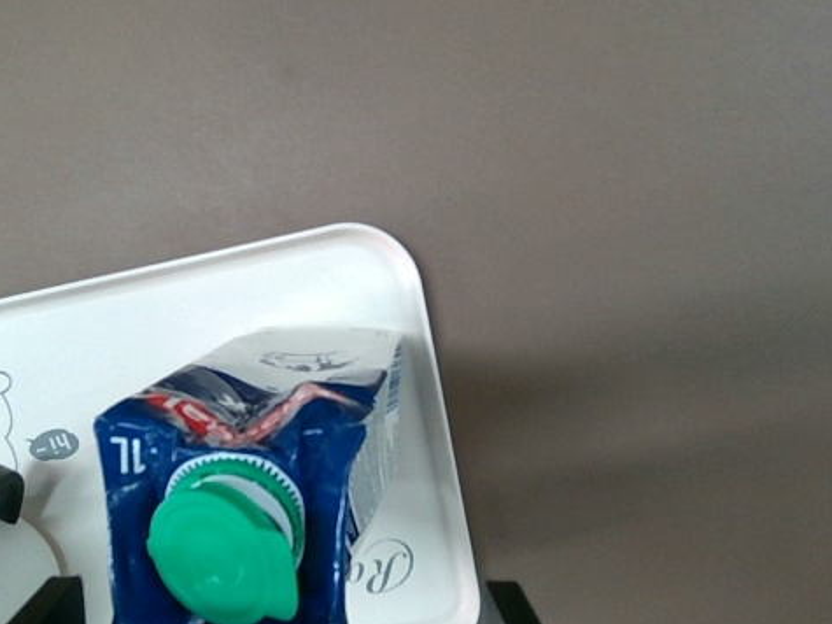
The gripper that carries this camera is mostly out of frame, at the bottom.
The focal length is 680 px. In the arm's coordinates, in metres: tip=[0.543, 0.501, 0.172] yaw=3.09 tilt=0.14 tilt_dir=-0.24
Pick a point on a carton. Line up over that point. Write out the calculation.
Carton: pixel (235, 542)
Going straight down, the gripper lands at: (290, 598)
Error right in the image ≈ -0.004 m
Error up in the image ≈ 0.026 m
Image right, in the arm's axes = (cos(yaw), sin(yaw)) = (cos(3.09), sin(3.09)) = (-0.999, 0.052)
Image up, in the arm's axes = (-sin(yaw), cos(yaw)) = (-0.052, -0.999)
Move = error right * image right + error up * image up = -0.004 * (-0.999, 0.052) + 0.026 * (-0.052, -0.999) = (0.003, -0.026) m
New position = tip + move = (0.543, 0.501) + (0.003, -0.026) = (0.546, 0.475) m
Distance to move = sqrt(0.003^2 + (-0.026)^2) = 0.026 m
Lined up before the move (within 0.02 m)? 0.026 >= 0.02, so no
